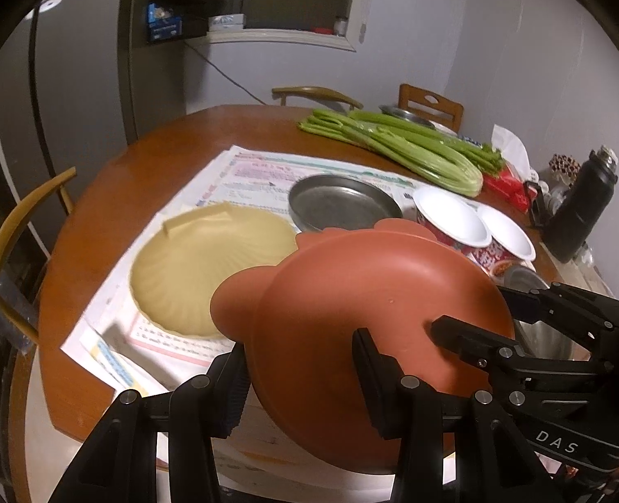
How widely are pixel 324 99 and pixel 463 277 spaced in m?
1.39

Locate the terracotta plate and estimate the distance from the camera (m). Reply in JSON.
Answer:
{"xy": [377, 315], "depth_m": 0.142}

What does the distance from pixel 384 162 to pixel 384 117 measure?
18.8cm

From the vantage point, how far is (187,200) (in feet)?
0.95

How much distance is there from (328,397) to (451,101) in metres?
1.55

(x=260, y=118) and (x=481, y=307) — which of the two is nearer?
(x=481, y=307)

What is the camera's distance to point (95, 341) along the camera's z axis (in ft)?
0.42

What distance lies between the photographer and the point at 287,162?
1.292ft

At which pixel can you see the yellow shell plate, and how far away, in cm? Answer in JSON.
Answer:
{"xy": [205, 269], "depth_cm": 21.2}

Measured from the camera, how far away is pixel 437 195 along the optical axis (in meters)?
0.29

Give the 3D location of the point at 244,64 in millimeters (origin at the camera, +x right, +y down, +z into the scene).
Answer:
(-342, -1013, 1061)

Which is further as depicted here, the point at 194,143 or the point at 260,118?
the point at 260,118

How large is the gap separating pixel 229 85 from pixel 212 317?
145.7 centimetres

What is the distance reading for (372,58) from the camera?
108.1cm

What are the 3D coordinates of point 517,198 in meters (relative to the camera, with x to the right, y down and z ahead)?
(0.511, -0.140, 0.456)

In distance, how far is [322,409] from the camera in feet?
0.32

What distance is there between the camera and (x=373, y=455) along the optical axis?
0.249 feet

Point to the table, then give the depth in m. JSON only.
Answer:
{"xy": [120, 184], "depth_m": 0.309}

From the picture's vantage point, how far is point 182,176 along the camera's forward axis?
33.4cm

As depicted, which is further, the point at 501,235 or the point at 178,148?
the point at 178,148
